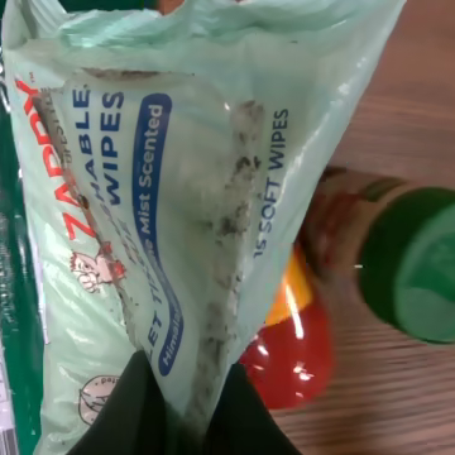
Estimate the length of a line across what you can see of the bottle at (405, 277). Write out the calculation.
True size ≈ 5.9 cm
Edge pixels: (394, 326), (428, 187)
Size in the image = √((428 - 394)² + (326 - 187)²) = 143 px
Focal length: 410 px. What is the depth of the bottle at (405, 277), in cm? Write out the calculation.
Distance = focal length · true size / size in the image = 410 · 5.9 / 143 = 16.9 cm
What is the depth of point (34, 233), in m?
0.183
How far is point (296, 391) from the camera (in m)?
0.195
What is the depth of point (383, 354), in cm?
28.2
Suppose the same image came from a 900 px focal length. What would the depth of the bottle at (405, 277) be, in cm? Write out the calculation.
Distance = focal length · true size / size in the image = 900 · 5.9 / 143 = 37.1 cm
